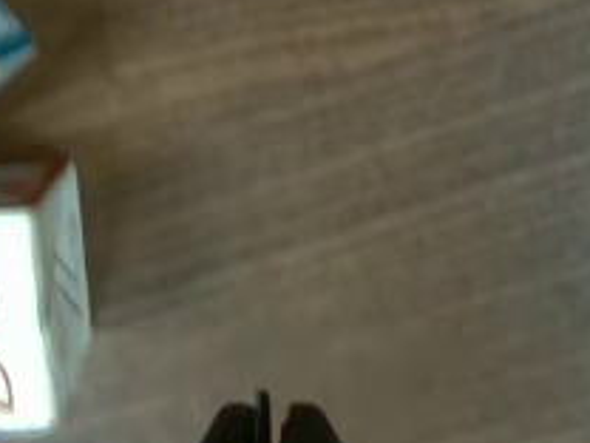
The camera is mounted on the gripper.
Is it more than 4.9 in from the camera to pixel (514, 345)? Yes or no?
yes

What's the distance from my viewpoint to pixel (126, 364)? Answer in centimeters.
15.7 cm

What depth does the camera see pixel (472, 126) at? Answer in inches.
5.9 in

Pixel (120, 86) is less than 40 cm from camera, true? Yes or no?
yes

